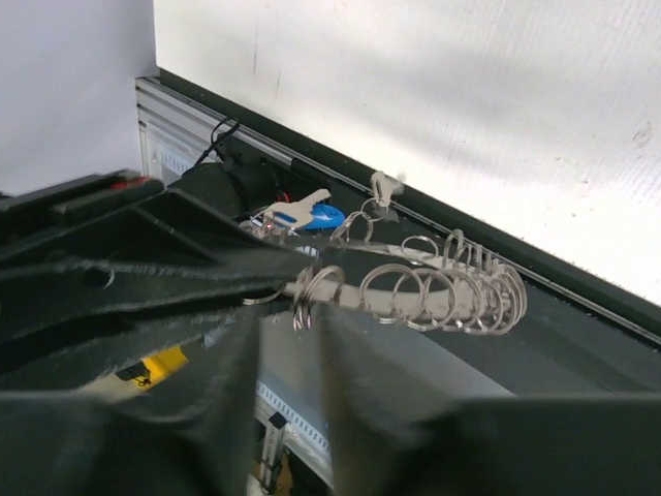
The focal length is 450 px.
Is point (33, 205) or point (5, 40) the nearer one?
1. point (33, 205)
2. point (5, 40)
Answer: 1
So is point (137, 202) further from the camera than 390 mm, would you say?
1. Yes
2. No
Answer: 2
Depth reading at point (10, 82)?
1. 565 mm
2. 1073 mm
Answer: 1
Measure how far point (55, 331) and point (601, 309) are from each other.
1. 424 mm
2. 261 mm
Answer: 1
how about point (601, 309), is it farther than 180 mm from the camera
1. No
2. Yes
Answer: 2
What distance is point (103, 191) from the camera at?
1. 115 mm
2. 179 mm
Answer: 2
From the camera, how far is point (55, 331)?
1. 72 mm
2. 37 mm
3. 140 mm
4. 272 mm
Answer: 3
